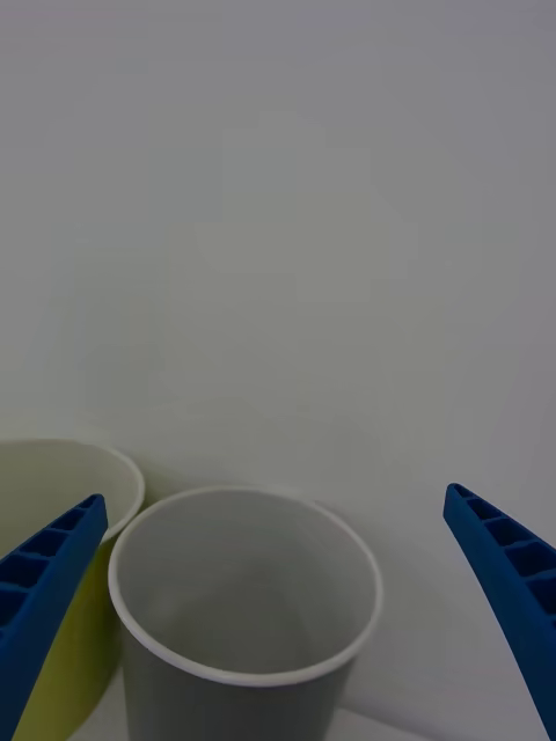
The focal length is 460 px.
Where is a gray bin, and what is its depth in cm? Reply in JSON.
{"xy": [239, 624], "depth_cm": 46.9}
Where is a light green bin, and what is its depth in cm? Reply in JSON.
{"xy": [63, 486], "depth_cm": 48.6}
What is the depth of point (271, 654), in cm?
46.1
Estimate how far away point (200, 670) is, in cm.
25.8
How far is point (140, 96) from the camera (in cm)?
39.4
